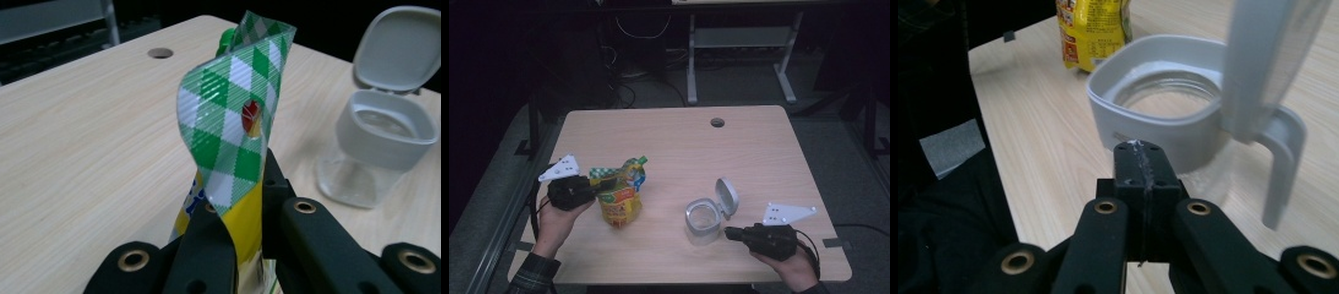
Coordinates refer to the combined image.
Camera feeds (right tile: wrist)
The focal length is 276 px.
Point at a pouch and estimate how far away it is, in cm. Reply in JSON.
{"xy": [1093, 22], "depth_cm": 30.0}
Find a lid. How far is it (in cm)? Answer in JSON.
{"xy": [1264, 66], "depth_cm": 7.2}
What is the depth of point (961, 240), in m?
0.307
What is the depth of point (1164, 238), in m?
0.080
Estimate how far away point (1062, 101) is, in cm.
33.3
